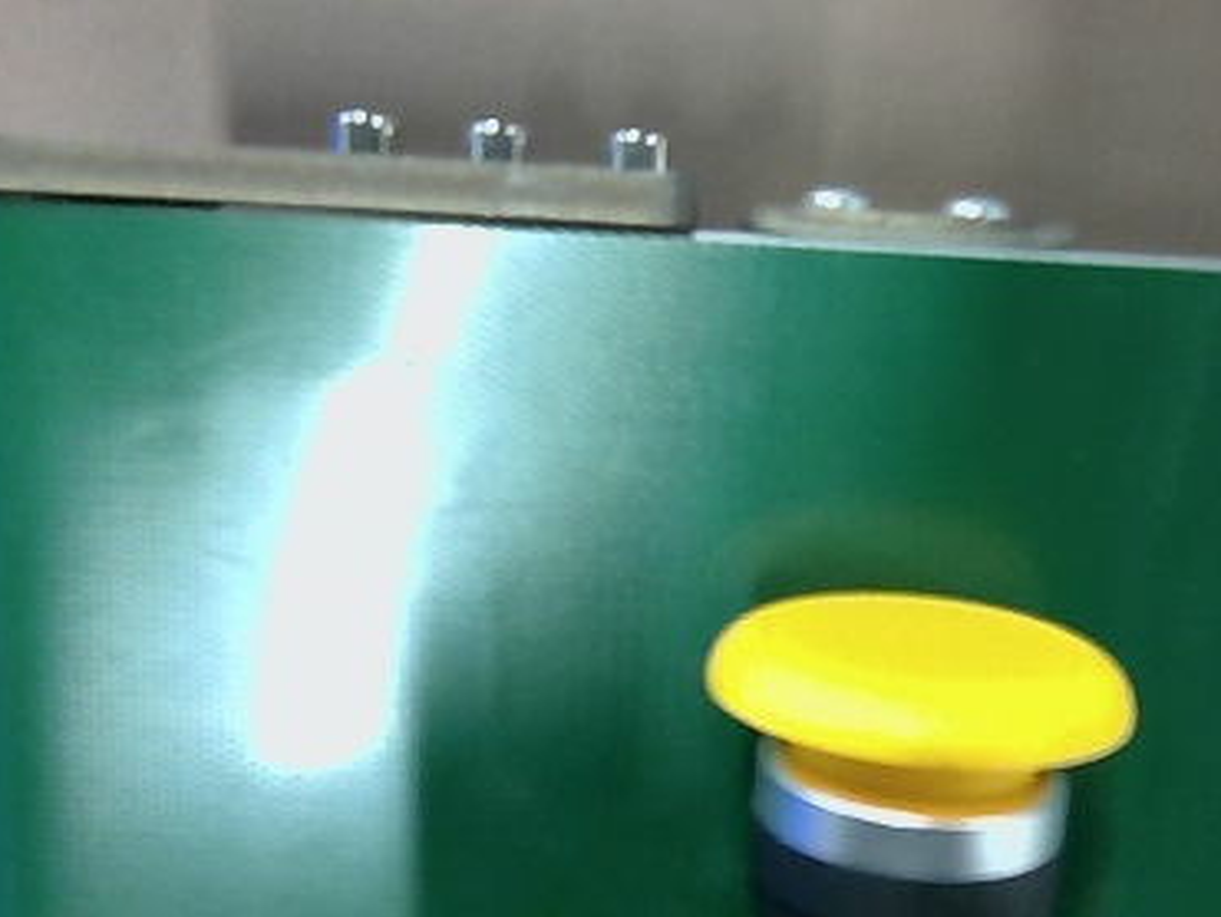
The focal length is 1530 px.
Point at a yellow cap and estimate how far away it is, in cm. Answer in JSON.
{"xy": [932, 704], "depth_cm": 14.9}
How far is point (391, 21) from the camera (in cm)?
21.8
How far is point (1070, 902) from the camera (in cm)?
17.2
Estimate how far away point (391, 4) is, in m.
0.218
